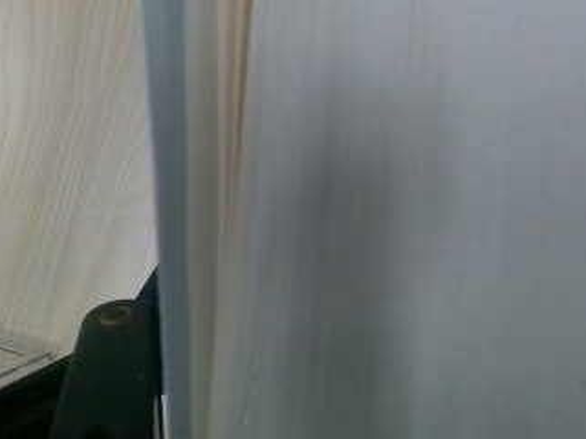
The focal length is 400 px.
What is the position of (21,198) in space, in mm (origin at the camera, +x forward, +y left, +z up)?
(271, 194, 15)

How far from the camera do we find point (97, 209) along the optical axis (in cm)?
27.2

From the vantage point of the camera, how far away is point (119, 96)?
0.920 ft

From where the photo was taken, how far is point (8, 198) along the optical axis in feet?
0.888

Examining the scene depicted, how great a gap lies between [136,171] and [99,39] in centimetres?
10.4

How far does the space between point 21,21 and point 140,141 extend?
13.1 centimetres

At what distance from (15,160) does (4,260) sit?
0.072 m

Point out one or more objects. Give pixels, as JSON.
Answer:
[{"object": "page block", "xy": [431, 220]}]

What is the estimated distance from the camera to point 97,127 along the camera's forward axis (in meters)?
0.278

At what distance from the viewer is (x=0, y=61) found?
279mm

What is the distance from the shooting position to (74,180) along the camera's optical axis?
0.273 m

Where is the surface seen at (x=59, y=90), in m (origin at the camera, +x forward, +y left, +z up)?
(0.279, 0.170, 0.094)

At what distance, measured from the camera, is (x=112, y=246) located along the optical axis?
0.888 feet

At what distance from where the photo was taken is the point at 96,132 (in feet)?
0.909

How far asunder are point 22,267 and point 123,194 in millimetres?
87
